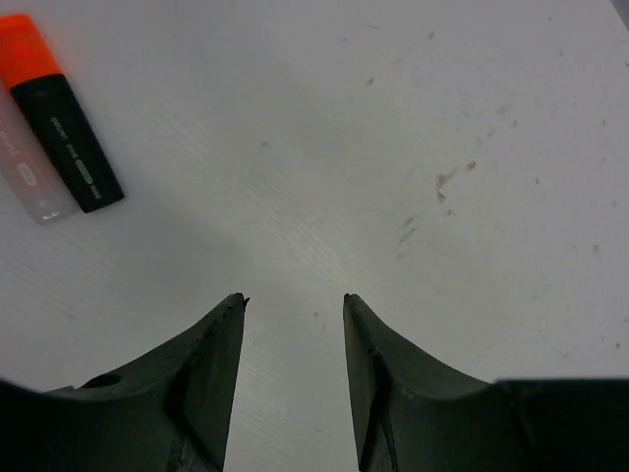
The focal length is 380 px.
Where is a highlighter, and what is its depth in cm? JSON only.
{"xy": [33, 79], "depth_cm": 19.7}
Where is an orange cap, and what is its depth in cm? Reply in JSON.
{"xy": [27, 59], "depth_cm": 19.6}
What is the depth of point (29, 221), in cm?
21.8
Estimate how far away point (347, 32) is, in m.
0.27
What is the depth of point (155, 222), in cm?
23.9
